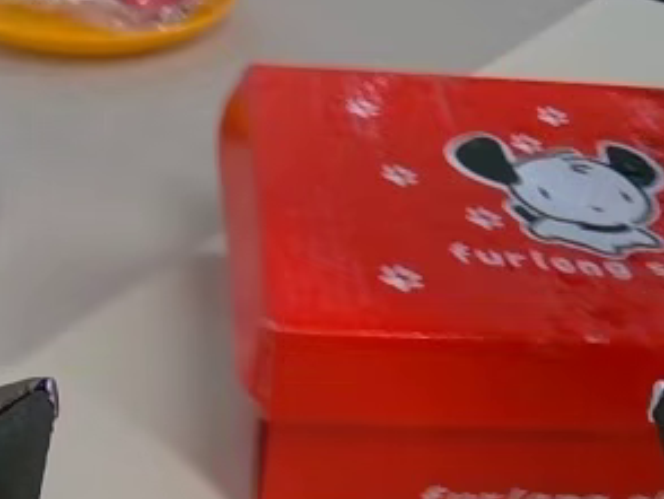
[request] In this picture, how far from the camera is point x=502, y=398 in centimetres? Spell it out.
[reply] Twenty-three centimetres
[request] Does point x=7, y=339 appear closer to the camera than point x=319, y=310 in this picture? Answer yes or no.
[reply] No
[request] Work out how far point x=168, y=25 is from the camera's viewpoint. I need it in centimetres. Spell it out.
[reply] Fifty-four centimetres
